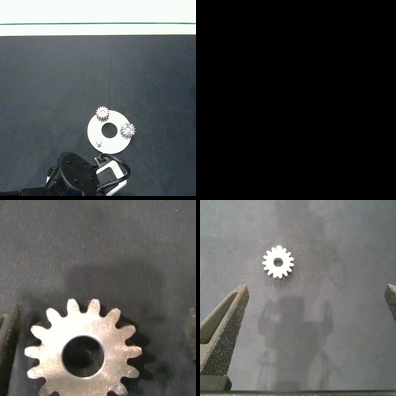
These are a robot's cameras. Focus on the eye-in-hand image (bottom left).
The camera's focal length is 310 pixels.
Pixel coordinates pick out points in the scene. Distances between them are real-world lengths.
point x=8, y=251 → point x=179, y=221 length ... 7.6 centimetres
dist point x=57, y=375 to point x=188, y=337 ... 6.2 centimetres
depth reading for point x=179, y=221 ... 14.1 centimetres
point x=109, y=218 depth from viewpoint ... 13.8 centimetres
